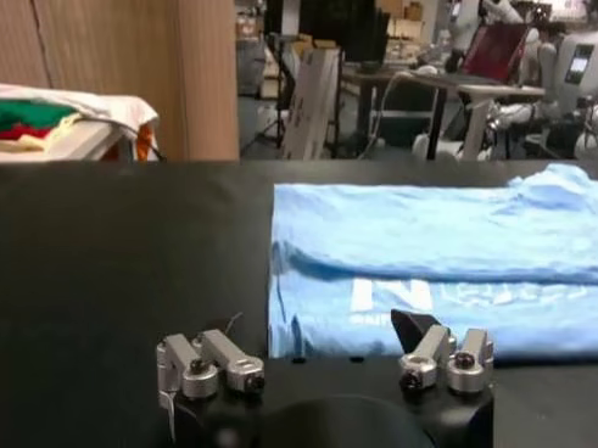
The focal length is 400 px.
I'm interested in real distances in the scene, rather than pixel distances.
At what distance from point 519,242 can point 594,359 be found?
0.501 ft

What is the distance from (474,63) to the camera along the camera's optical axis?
216.6 cm

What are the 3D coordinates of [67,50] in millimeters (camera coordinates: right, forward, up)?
(-981, 1698, 735)

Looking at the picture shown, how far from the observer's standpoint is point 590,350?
276 millimetres

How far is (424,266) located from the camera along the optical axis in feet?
1.187

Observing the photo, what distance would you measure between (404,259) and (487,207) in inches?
7.25

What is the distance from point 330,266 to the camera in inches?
14.14

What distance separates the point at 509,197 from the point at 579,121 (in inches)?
61.08

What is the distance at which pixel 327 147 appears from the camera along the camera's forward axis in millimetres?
3063

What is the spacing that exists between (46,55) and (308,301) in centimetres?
188.4

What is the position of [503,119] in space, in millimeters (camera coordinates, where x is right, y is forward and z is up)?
(1232, 2378, 626)

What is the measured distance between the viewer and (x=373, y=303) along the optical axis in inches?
12.46

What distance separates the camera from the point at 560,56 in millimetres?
2169

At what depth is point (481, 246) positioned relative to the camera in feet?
1.305

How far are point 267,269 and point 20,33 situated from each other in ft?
6.126

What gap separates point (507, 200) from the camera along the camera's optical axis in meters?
0.499

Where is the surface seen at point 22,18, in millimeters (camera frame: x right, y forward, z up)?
(-1107, 1604, 820)
